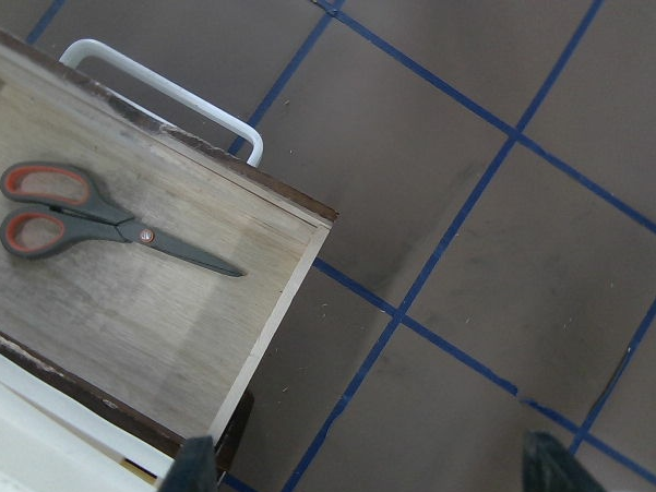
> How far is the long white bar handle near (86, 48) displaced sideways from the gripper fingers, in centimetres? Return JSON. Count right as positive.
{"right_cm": -19.6}
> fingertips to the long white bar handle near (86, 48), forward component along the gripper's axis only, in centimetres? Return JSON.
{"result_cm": 24.0}
